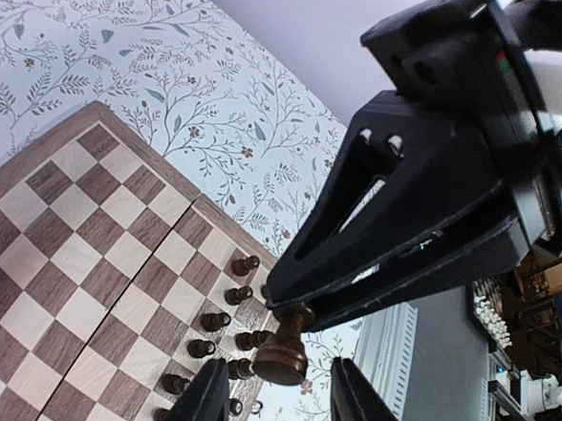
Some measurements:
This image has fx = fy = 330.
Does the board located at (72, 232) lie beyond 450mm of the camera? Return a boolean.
false
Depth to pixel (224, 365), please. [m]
0.090m
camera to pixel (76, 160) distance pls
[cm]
23.6cm
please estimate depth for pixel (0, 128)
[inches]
8.5in
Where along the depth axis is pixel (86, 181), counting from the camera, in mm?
236mm
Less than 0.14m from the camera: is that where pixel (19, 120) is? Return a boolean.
false
